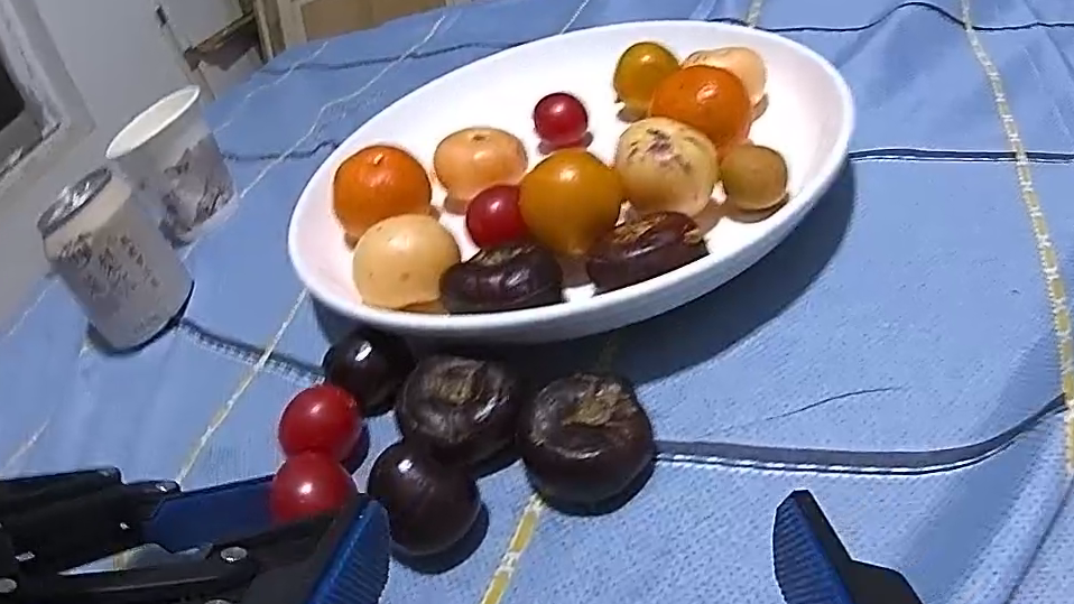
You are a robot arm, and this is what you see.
To push the paper cup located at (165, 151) toward the dark fruit located at (589, 435), should I put my hand on the left or right side of the paper cup, as seen from the camera?
left
Poking the dark fruit located at (589, 435) so it drifts away from the paper cup: left or right side, as the camera sees it?
left
Would the paper cup need a longer hook than the red tomato located at (321, 420) to pull it in to the camera?
yes
Suppose the white plate located at (806, 121) gets bumped leftward in the photo. Does that move it toward the centre?
yes
